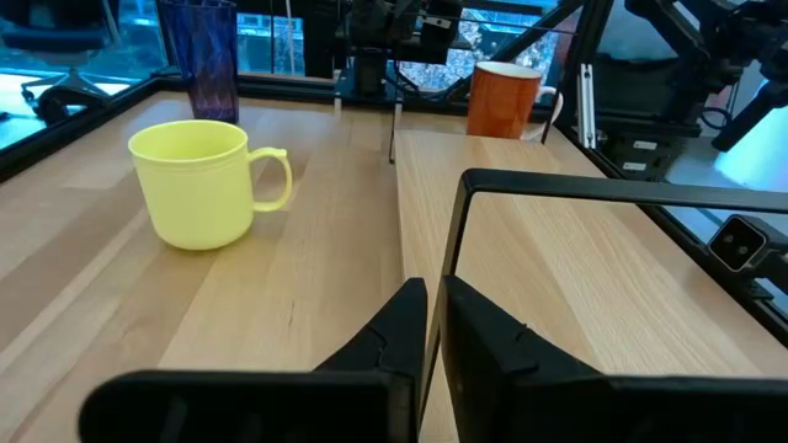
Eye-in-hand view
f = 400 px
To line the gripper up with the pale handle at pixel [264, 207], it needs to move 14 centimetres to the left.
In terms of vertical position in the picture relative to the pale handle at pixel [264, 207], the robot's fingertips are further down.
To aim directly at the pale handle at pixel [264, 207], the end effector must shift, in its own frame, down.
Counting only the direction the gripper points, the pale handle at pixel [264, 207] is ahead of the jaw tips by 28 centimetres.
